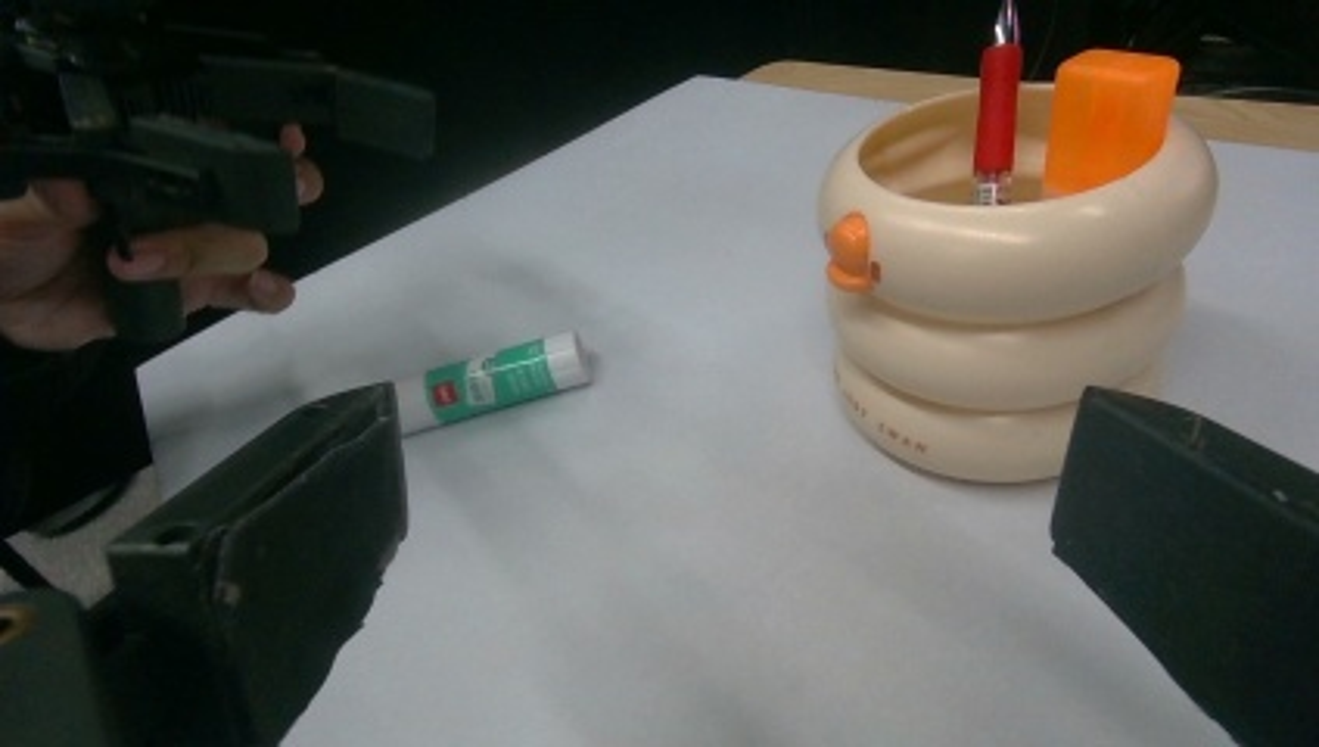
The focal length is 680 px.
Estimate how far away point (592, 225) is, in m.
0.435
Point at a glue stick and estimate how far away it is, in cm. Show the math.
Pixel: (533, 368)
Endpoints: (482, 356), (498, 410)
Size in pixels = √((498 − 482)² + (410 − 356)²) = 56 px
Real size ≈ 2.5 cm
Distance = focal length × real size / size in pixels = 680 × 2.5 / 56 = 30.4 cm
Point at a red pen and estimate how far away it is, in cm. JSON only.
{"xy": [1000, 60], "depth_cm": 20.7}
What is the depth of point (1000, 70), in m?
0.207
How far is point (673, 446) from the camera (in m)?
0.269
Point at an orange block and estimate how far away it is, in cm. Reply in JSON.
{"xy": [1115, 85], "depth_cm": 16.5}
